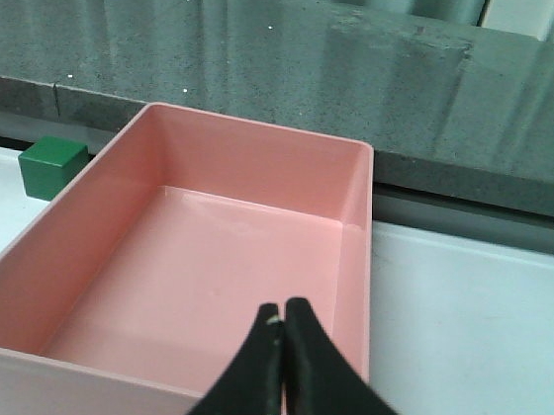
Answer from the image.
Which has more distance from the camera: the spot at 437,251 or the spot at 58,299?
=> Depth comparison of the spot at 58,299 and the spot at 437,251: the farther is the spot at 437,251.
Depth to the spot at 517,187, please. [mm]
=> The distance between the camera and the spot at 517,187 comes out to 513 mm.
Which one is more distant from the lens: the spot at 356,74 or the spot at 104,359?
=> For the spot at 356,74 versus the spot at 104,359, the deeper object is the spot at 356,74.
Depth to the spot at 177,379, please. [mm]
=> From the lens, the spot at 177,379 is about 366 mm away.
